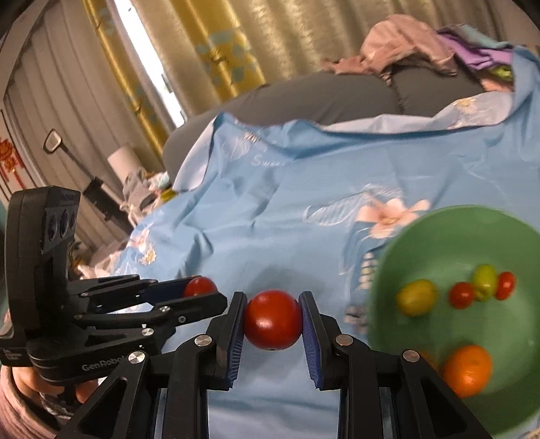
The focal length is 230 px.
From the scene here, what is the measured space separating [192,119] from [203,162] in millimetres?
213

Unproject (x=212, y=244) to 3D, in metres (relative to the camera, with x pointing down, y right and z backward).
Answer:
(0.044, -0.103, -0.390)

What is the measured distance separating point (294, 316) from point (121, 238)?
2.111 metres

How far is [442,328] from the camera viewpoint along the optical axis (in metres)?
0.146

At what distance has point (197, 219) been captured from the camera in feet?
1.625

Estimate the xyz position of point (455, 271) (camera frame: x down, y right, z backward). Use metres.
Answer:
(0.050, 0.199, -0.175)

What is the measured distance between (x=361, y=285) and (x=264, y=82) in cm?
101.9

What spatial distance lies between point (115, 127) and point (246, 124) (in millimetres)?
1103

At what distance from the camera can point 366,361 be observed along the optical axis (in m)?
0.059

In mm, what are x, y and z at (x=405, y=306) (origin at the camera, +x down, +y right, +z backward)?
(77, 124, -168)

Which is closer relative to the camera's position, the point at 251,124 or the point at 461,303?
the point at 461,303

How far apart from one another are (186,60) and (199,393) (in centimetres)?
120.3

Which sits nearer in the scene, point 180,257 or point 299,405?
point 299,405

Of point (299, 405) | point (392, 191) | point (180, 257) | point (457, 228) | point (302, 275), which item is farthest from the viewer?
point (180, 257)

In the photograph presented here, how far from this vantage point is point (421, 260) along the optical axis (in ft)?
0.600

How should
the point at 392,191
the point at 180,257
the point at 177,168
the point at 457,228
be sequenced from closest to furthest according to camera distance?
the point at 457,228 < the point at 392,191 < the point at 180,257 < the point at 177,168

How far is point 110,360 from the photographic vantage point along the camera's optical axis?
0.069m

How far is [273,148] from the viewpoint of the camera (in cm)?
57.4

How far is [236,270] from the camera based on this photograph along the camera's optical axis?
331 mm

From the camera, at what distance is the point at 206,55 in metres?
0.817

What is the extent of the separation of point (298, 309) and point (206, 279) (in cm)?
9.3

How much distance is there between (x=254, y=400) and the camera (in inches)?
6.43

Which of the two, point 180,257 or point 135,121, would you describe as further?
point 135,121
